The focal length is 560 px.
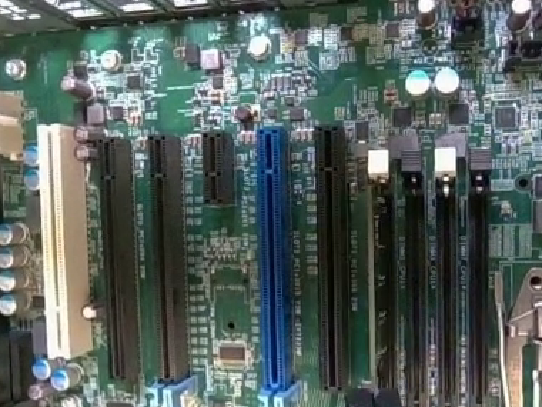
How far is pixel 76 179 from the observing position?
218mm

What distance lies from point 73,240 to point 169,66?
2.89 inches

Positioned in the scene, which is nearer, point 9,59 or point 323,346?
point 323,346

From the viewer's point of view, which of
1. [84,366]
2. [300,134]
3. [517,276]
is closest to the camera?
[517,276]

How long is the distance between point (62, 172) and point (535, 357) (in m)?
0.176

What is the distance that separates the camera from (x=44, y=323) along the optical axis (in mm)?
224

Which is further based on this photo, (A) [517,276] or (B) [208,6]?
(B) [208,6]

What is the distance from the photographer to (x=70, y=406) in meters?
0.224

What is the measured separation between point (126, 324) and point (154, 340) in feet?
0.039

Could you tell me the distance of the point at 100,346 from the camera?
0.729 feet

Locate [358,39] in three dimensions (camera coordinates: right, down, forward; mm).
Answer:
(30, -56, 194)

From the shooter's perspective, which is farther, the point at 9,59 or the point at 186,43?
the point at 9,59

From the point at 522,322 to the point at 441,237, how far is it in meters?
0.038

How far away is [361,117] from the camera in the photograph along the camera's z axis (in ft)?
0.633

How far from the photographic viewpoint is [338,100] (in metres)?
0.195

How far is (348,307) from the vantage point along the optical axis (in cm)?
19.1

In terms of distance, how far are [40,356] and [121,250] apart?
0.059 m

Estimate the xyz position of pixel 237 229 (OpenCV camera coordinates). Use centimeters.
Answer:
(-1.2, 1.0, 20.6)

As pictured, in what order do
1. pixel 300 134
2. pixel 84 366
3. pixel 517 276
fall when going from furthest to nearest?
1. pixel 84 366
2. pixel 300 134
3. pixel 517 276

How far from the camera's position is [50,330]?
21.2cm

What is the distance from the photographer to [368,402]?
5.40 inches

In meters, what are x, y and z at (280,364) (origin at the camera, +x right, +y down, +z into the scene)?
(0.003, 0.055, 0.190)

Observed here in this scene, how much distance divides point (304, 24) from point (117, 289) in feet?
0.381
